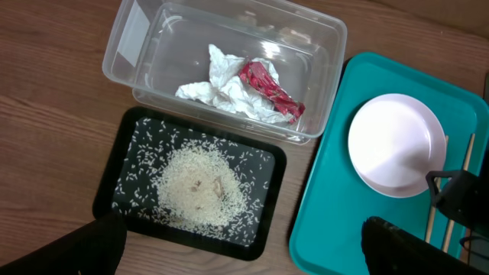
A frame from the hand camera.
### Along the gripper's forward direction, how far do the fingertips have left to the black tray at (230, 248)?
about 22.2 cm

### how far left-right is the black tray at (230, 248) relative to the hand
left 2.5 cm

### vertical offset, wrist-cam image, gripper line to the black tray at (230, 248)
down 27.9 cm

